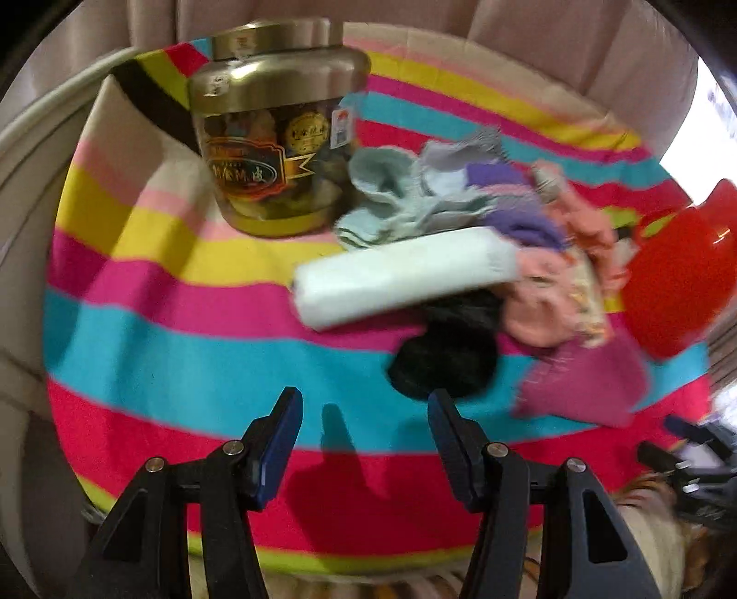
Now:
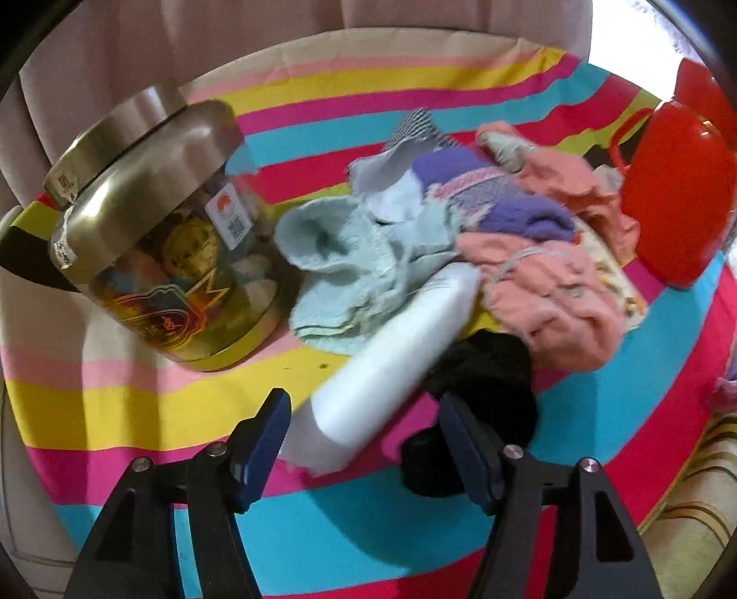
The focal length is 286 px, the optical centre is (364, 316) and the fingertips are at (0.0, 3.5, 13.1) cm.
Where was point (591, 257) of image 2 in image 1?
[575, 279]
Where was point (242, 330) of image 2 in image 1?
[298, 212]
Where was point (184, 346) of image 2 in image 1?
[254, 201]
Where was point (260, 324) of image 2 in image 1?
[314, 215]
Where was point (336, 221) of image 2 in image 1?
[399, 172]
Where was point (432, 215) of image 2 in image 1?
[463, 197]
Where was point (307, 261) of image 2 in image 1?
[365, 186]
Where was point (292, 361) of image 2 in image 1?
[326, 251]
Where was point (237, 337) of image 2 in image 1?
[294, 215]
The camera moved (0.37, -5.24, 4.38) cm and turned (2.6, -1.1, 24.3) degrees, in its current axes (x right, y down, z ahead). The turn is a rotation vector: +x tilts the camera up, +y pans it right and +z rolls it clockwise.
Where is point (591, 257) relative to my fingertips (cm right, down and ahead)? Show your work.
Same point in image 1: (575, 279)
Lens distortion: too large to triangulate
Depth by eye ≈ 14.5 cm
Right of the camera ≈ 15.3 cm
Down from the camera ≈ -4.0 cm
From the fingertips = (right, down, depth) - fingertips = (15.3, -4.0, 14.5) - (0.0, 3.5, 13.1) = (15.3, -7.5, 1.4) cm
Would the fingertips close on that exact spot? no
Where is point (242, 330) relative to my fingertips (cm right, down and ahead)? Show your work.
Same point in image 1: (298, 212)
Lens distortion: too large to triangulate
Depth by eye ≈ 16.0 cm
Right of the camera ≈ -7.3 cm
Down from the camera ≈ 0.8 cm
From the fingertips = (right, down, depth) - fingertips = (-7.3, 0.8, 16.0) - (0.0, 3.5, 13.1) = (-7.3, -2.7, 2.9) cm
Would the fingertips close on that exact spot? no
